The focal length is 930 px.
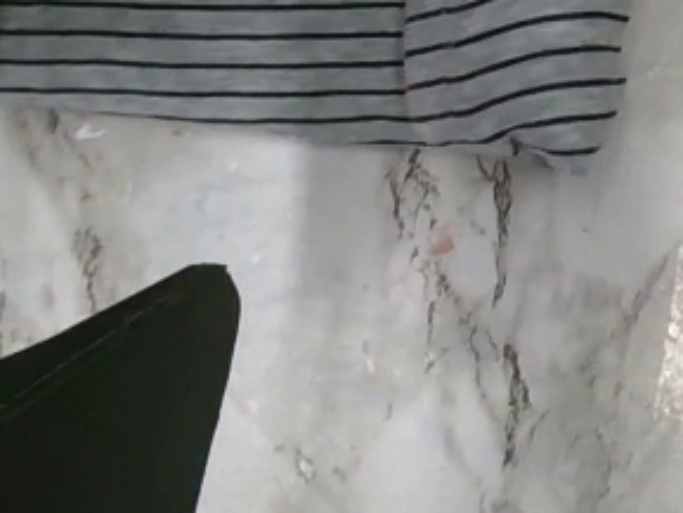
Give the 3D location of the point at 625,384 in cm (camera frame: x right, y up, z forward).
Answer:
(6.6, -3.0, 21.2)

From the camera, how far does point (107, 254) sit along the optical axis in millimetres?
226

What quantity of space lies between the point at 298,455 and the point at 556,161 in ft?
0.309

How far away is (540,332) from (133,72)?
108mm

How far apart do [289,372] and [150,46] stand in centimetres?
8.1

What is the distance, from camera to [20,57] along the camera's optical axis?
0.699 ft

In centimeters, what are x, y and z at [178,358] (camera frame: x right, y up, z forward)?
(-2.1, -1.3, 13.1)

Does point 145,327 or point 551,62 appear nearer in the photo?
point 145,327

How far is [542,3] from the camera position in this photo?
0.178 meters

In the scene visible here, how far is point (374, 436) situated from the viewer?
0.741 ft

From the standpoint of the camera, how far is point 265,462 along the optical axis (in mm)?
232

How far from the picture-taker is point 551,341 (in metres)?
0.212

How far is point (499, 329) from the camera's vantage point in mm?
214

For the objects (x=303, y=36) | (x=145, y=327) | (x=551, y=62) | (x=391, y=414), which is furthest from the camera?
(x=391, y=414)

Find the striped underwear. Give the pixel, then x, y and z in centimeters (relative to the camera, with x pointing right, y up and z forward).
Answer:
(213, 17), at (-2.7, 5.1, 20.3)

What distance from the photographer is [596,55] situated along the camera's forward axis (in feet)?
0.589

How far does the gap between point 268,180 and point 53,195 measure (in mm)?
50

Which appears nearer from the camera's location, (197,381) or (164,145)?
(197,381)
